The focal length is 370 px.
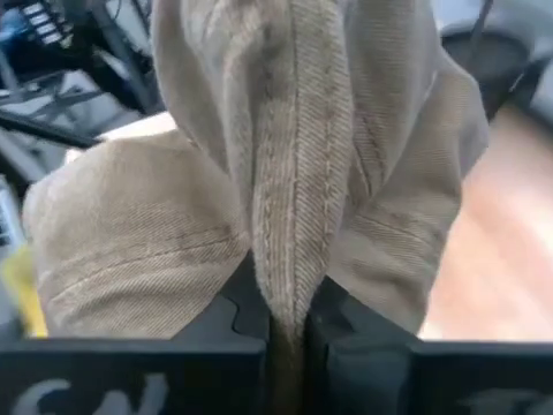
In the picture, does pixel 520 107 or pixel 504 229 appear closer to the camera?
pixel 504 229

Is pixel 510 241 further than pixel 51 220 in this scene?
Yes

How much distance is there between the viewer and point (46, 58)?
1.821 m

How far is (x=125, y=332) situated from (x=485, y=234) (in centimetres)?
42.3

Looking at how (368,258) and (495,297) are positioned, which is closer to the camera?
(368,258)

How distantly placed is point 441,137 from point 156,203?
10.8 cm

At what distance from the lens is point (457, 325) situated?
38.1cm

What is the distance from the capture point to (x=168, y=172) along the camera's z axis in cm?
12.9

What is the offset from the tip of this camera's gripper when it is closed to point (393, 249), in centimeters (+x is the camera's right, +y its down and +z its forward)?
(4.2, -0.3, 2.7)

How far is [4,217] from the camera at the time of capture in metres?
0.528

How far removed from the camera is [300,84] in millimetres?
89

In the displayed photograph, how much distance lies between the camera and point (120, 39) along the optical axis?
1659 mm

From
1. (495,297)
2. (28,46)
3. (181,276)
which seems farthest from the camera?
(28,46)

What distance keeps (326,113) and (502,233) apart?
0.417 metres

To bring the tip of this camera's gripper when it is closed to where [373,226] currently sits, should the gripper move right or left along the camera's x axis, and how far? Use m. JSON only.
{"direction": "right", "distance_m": 0.034}

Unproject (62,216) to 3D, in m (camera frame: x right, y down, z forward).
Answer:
(-0.075, 0.003, 0.123)

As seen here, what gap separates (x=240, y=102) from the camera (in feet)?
0.295

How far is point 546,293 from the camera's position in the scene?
38.4 centimetres

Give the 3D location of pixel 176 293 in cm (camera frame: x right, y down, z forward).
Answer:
(-3.2, 2.7, 11.7)

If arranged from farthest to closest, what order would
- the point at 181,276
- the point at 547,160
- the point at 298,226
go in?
1. the point at 547,160
2. the point at 181,276
3. the point at 298,226

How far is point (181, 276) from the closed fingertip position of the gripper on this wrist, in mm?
31

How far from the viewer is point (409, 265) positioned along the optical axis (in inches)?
5.43

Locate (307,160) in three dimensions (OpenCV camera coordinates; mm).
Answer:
(7, -11, 88)

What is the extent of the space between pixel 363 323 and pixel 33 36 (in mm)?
2146

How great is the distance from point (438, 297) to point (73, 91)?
7.819 ft

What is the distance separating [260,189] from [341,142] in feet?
0.073

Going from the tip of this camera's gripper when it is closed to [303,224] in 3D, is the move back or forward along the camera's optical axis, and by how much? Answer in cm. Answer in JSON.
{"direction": "back", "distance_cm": 2.4}
